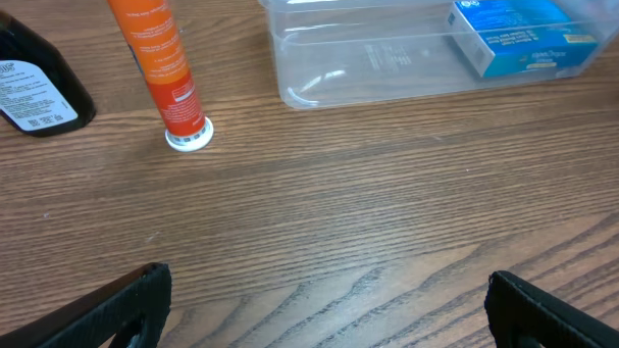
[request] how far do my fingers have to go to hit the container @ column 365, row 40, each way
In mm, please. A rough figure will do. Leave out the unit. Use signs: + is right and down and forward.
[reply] [+26, -50, +164]
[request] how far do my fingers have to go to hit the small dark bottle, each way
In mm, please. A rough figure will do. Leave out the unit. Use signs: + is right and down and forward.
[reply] [-191, -12, +148]
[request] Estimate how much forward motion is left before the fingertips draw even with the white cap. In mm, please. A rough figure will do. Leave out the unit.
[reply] 150
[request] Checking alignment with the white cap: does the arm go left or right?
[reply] left
